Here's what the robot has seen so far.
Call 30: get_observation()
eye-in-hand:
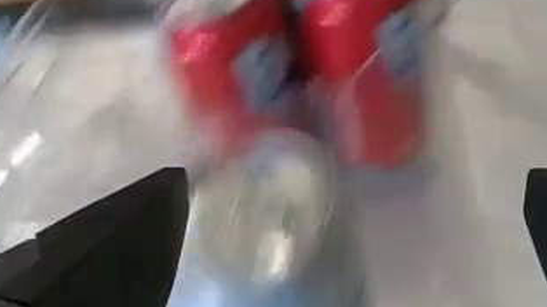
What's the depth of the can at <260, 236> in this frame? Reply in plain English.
6.6in.
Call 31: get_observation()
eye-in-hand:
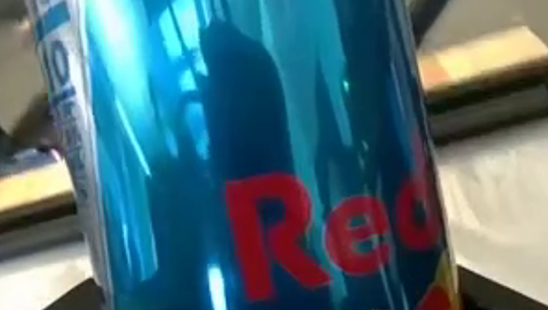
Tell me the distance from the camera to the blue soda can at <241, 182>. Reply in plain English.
Around 2.7in.
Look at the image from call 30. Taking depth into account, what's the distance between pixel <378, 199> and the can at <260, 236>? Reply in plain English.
Roughly 6.8in in a straight line.
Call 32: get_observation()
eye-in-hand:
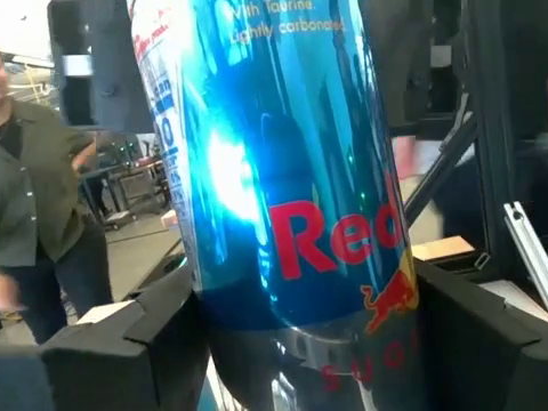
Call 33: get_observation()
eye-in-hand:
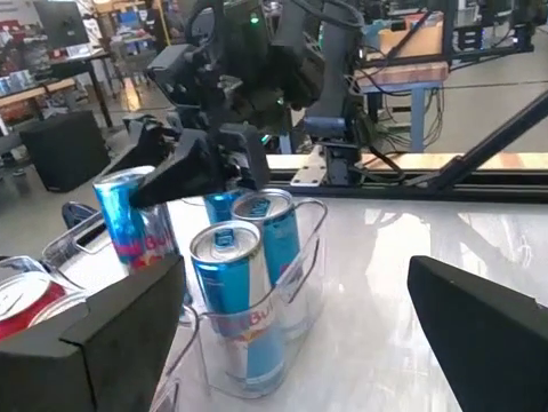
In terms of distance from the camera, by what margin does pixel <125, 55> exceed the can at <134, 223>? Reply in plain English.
Just about 168.7in.
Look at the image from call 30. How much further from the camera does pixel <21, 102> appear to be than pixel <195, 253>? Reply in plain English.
Close to 13.1in.
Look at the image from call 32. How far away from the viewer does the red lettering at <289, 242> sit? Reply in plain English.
It's about 2.7in away.
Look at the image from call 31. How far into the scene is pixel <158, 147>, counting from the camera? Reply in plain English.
The depth is 2.8in.
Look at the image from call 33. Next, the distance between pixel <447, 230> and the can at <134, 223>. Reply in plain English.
approx 15.6in
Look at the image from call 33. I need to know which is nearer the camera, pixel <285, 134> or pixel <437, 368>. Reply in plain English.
I'd say pixel <437, 368>.
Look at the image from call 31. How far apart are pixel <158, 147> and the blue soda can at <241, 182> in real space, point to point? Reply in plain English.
Just about 0.4in.
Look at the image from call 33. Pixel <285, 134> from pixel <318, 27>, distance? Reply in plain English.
Roughly 5.3in.
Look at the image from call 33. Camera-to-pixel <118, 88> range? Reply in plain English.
It's 181.5in away.
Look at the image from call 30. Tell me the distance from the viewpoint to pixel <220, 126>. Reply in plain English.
I'd say 11.9in.
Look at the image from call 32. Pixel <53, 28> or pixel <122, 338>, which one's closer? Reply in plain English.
Pixel <122, 338> is nearer the lens.
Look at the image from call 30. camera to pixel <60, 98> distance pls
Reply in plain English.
The depth is 19.4in.
